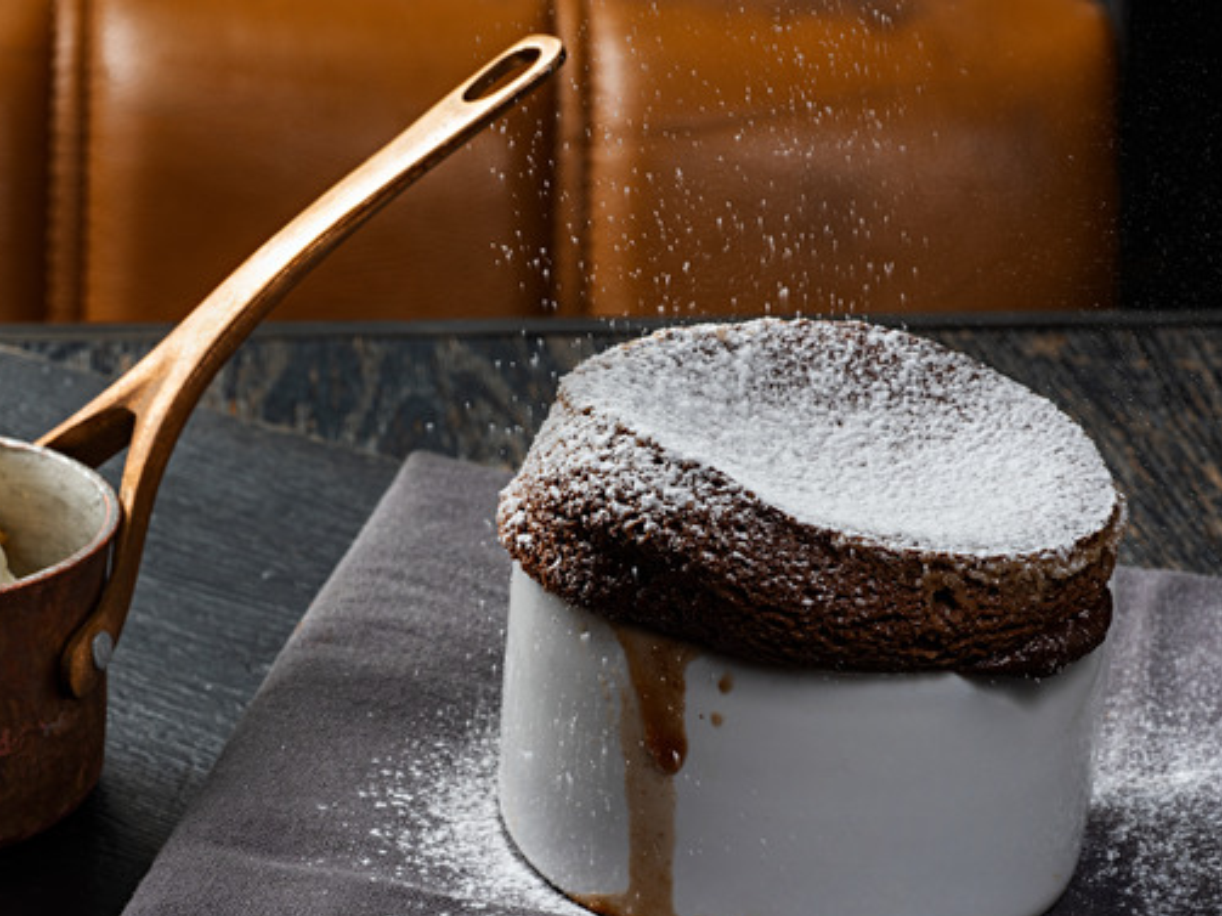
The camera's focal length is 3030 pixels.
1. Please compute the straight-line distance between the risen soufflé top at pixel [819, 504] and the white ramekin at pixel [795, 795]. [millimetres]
Somewhere around 42 mm.
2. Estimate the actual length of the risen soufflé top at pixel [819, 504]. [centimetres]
I make the risen soufflé top at pixel [819, 504] about 8.7 cm.
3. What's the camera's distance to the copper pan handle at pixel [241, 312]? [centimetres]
50.7 cm or so.
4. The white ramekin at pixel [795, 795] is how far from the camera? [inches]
Looks like 17.1 in.
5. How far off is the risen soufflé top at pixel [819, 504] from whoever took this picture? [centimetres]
Close to 44.0 cm.
